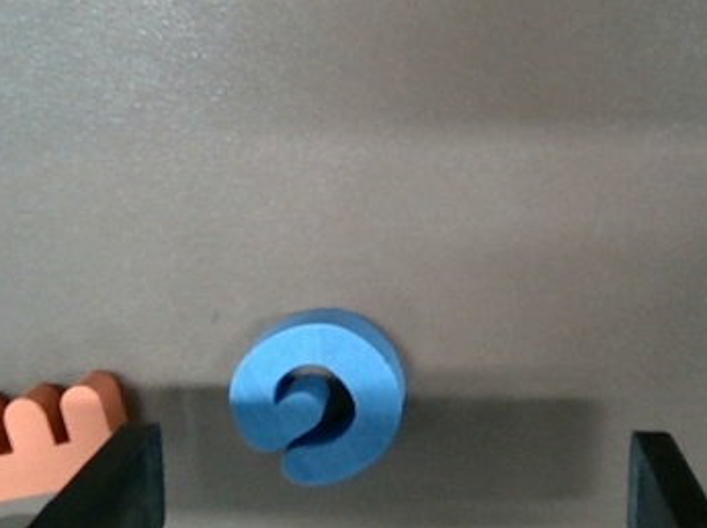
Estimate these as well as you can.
If the orange letter at column 35, row 432 were nudged slightly leftward in the image, would it get farther sideways from the round blue letter at column 320, row 398?
Answer:
yes
Say the orange letter at column 35, row 432 is blown rightward. Does it drift toward the middle or the edge of the image?
Answer:
the middle
